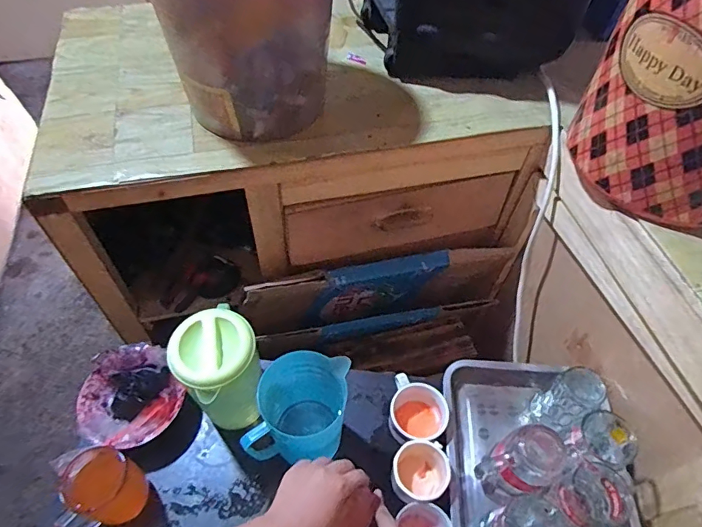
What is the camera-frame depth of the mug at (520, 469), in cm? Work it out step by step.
Edge pixels: (481, 486), (564, 442)
Actual size parallel to the image plane ≈ 13.1 cm
Size in pixels = √((564 - 481)² + (486 - 442)²) = 94 px
Focal length ≈ 470 px
Distance = focal length × actual size / size in pixels = 470 × 13.1 / 94 = 65.5 cm
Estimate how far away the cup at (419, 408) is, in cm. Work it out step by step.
Edge pixels: (401, 373), (401, 444)
Actual size parallel to the image plane ≈ 11.0 cm
Size in pixels = 444 - 373 = 71 px
Distance = focal length × actual size / size in pixels = 470 × 11.0 / 71 = 72.8 cm
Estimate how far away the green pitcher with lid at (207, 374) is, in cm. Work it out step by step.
Edge pixels: (222, 303), (223, 429)
Actual size parallel to the image plane ≈ 18.4 cm
Size in pixels = √((223 - 222)² + (429 - 303)²) = 126 px
Distance = focal length × actual size / size in pixels = 470 × 18.4 / 126 = 68.6 cm
